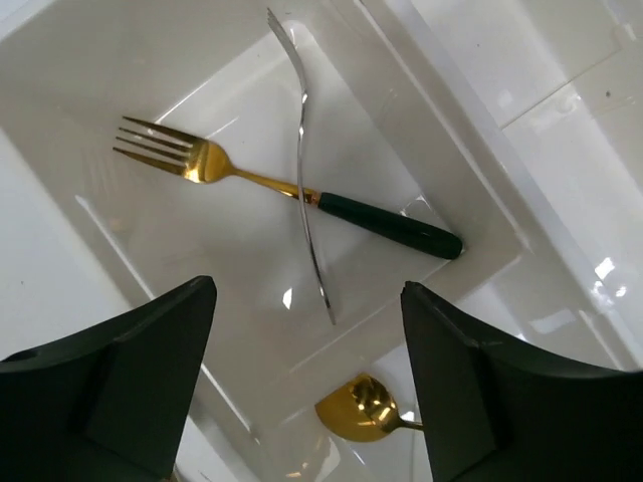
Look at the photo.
Looking at this photo, would you say point column 279, row 271 is nearer to the camera than point column 106, row 368?
No
How far apart are point column 279, row 271 and point column 240, row 135 in real space, point to point? Use metres. Just the number.
0.079
Which is the more distant of point column 240, row 135 and point column 13, row 377?
point column 240, row 135
